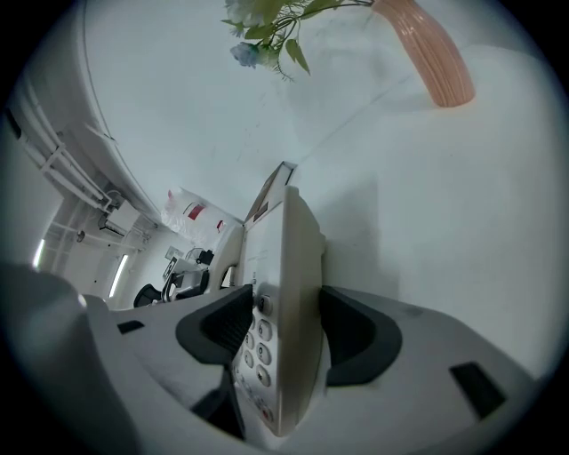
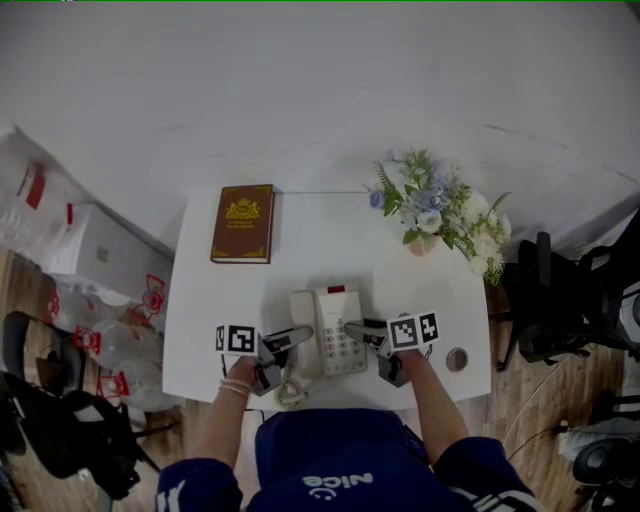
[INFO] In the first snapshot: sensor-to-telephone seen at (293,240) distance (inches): 4.1
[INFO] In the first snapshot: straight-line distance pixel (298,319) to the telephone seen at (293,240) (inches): 2.3
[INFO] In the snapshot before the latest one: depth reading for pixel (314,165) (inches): 12.1
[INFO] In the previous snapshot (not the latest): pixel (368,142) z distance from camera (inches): 6.6
